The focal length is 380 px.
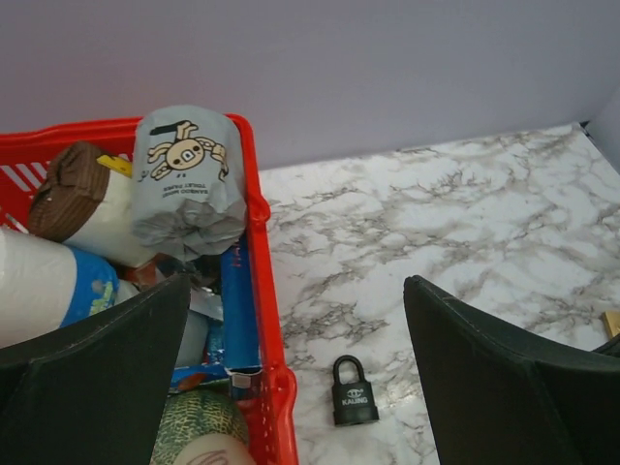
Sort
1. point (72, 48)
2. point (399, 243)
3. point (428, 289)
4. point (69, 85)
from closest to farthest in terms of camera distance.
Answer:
1. point (428, 289)
2. point (72, 48)
3. point (69, 85)
4. point (399, 243)

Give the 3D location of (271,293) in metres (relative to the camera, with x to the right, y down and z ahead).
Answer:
(-0.036, 0.049, 0.333)

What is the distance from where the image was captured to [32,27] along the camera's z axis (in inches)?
16.27

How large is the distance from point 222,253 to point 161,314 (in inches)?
11.51

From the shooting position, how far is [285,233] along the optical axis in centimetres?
63.8

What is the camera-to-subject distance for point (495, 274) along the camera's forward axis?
615 millimetres

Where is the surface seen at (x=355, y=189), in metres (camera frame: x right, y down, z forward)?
(0.078, -0.087, 0.696)

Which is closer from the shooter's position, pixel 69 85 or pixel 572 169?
pixel 69 85

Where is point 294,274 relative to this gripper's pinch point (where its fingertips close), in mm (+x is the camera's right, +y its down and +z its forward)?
(-21, 40, 451)

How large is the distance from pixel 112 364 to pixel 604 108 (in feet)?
3.351

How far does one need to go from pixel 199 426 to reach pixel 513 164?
2.345 ft

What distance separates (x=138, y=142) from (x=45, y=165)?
0.462 ft

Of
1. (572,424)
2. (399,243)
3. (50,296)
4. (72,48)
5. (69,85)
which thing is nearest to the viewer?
(572,424)

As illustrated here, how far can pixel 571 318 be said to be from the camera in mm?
580

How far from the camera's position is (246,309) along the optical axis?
0.372 meters

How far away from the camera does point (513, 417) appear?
0.070 m

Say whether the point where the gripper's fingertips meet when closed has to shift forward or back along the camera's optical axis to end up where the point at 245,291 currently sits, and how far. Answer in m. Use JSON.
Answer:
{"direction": "forward", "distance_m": 0.235}

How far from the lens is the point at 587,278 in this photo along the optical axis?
0.617 metres

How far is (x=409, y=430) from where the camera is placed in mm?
490

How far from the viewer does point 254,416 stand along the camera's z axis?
0.475m

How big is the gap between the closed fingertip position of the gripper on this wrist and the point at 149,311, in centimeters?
5.6

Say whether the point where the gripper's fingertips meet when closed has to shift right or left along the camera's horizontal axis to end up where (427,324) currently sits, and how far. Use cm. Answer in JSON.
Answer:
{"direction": "right", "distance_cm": 4.3}

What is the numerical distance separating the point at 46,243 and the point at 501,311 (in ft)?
1.957

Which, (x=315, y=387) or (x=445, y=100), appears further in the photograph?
(x=445, y=100)

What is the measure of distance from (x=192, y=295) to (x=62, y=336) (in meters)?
0.377

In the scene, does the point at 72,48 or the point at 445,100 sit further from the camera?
the point at 445,100

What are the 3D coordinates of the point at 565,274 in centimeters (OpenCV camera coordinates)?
(41.7, 6.2, 62.0)
